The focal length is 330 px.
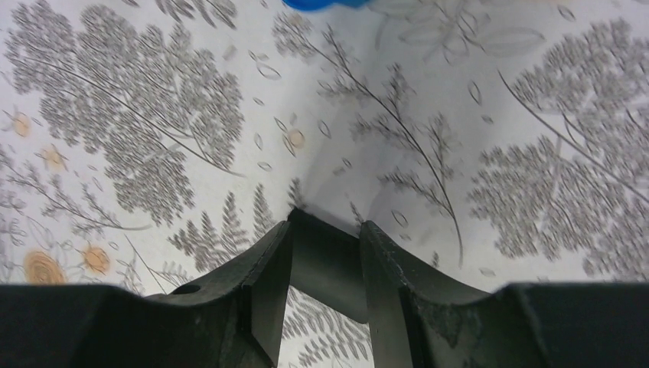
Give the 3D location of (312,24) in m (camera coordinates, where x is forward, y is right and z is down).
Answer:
(0.138, -0.006, -0.068)

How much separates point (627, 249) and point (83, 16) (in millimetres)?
268

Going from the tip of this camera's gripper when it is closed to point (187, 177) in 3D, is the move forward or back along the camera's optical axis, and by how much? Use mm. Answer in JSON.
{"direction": "forward", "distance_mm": 25}

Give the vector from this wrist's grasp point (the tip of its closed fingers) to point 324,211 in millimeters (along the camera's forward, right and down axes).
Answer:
(7, -1, -7)

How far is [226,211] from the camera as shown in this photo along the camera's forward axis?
172 millimetres

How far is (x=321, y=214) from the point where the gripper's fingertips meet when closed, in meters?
0.010

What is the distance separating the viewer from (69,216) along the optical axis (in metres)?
0.208

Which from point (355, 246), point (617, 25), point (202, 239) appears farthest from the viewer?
point (202, 239)

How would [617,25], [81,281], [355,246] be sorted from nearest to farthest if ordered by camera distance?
[617,25]
[355,246]
[81,281]

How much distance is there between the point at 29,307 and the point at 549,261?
0.158m

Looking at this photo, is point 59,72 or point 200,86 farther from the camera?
point 59,72

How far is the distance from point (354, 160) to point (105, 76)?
5.55 inches

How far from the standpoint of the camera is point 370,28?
0.132 metres

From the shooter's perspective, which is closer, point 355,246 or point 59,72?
point 355,246

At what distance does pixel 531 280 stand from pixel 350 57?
119 mm

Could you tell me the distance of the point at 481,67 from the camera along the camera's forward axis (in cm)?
12.4

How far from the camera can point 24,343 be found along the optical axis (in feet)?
0.101

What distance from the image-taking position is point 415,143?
0.451 ft

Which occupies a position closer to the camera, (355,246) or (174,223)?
(355,246)

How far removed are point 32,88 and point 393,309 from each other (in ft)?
0.774

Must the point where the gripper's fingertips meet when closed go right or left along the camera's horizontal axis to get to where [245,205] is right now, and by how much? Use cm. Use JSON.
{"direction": "left", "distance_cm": 4.1}

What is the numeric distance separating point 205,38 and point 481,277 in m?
0.164

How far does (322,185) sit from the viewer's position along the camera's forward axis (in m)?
0.154

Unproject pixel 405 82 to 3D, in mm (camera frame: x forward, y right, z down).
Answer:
(133, 31, -42)

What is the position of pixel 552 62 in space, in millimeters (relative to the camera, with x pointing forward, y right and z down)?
(117, 80, -45)

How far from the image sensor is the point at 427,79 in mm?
130

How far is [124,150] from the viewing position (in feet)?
0.597
